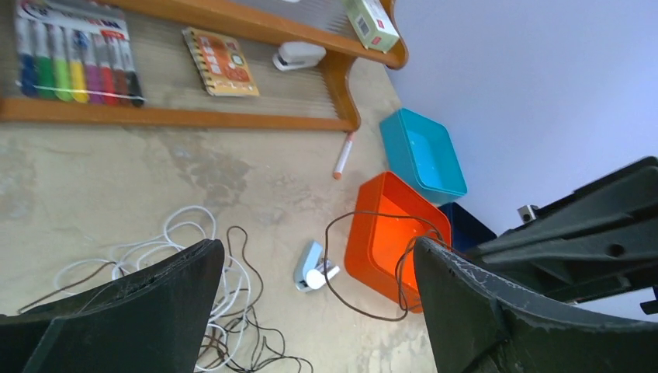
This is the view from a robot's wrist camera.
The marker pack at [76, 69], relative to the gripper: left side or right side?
left
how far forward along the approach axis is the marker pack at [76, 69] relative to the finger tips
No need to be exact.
about 23 centimeters
